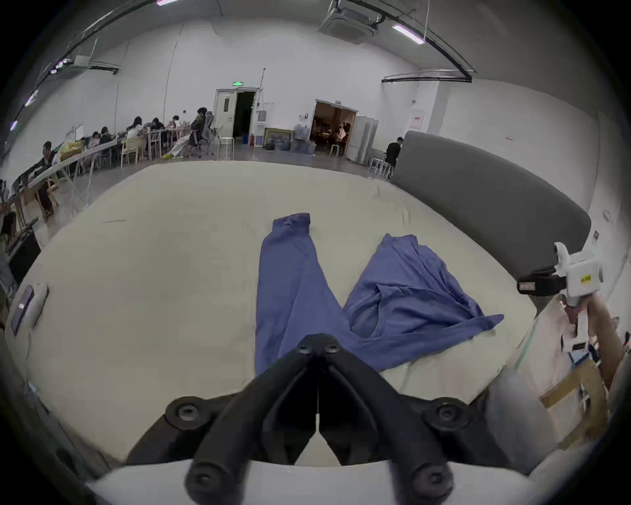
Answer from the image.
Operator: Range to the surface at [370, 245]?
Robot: around 480 mm
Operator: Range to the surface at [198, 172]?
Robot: around 771 mm
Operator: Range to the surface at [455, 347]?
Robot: around 259 mm
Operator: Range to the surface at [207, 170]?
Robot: around 808 mm
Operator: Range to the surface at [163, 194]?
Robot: around 531 mm
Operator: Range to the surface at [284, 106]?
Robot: around 5037 mm
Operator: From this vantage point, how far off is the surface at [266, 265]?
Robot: around 350 mm
